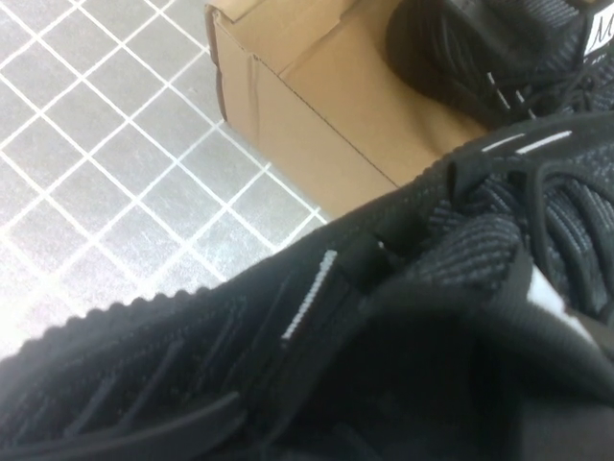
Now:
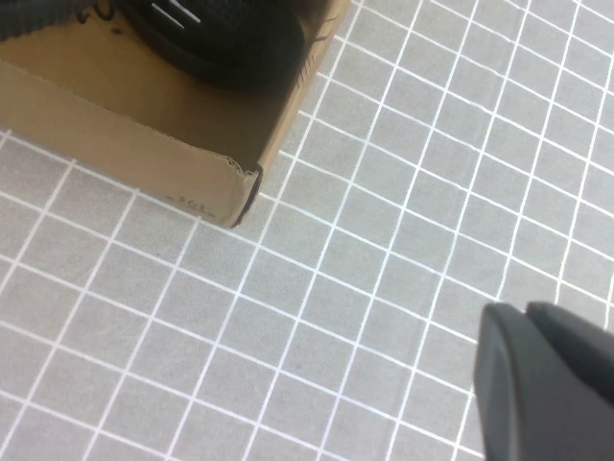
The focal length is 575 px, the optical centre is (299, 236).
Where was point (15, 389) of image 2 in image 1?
out of view
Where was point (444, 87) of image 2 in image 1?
out of view
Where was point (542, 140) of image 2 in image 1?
out of view
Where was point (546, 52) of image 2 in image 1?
out of view
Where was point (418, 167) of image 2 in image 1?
out of view
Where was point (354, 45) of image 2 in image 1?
out of view
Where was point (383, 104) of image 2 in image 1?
out of view
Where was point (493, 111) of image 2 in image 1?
out of view
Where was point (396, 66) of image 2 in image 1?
out of view
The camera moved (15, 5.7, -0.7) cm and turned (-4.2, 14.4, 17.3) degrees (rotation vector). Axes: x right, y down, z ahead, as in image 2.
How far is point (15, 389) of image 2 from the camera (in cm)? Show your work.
Match in image 1: out of view, so can't triangulate
Depth by eye ≈ 37.1 cm
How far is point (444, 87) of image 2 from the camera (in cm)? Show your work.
Match in image 1: out of view, so can't triangulate
Depth by eye ≈ 50.5 cm
